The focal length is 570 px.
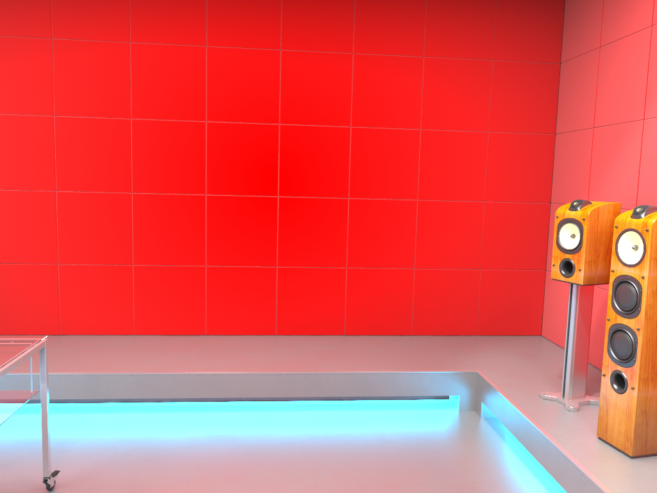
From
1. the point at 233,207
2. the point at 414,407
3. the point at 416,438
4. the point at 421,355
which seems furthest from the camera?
the point at 233,207

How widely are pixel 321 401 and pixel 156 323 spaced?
1.33 meters

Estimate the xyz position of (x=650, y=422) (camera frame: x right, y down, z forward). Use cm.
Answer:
(134, 73, 237)

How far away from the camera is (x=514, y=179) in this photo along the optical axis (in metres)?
4.14

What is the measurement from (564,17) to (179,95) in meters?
2.75

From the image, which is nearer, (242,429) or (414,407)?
(242,429)

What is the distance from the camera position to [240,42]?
12.7ft

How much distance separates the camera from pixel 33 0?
3704 millimetres

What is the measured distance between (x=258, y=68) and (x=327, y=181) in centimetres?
91

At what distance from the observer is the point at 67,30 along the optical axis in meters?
3.74

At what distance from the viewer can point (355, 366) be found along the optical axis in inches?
136

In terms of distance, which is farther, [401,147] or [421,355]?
[401,147]

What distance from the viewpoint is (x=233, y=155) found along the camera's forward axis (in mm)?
3935

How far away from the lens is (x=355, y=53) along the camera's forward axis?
155 inches

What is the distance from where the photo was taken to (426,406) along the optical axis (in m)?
3.53

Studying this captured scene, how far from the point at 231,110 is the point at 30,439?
91.5 inches

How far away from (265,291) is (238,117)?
1223 mm

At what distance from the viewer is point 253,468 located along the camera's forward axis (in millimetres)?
2701

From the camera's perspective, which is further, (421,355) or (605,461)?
(421,355)

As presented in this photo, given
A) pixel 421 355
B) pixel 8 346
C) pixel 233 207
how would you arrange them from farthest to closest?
pixel 233 207 > pixel 421 355 > pixel 8 346

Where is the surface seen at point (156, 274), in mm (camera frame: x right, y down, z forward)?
(-1205, 195, 3981)

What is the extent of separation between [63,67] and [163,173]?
934 millimetres

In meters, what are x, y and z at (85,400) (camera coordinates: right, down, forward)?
(-1.47, 0.93, 3.43)
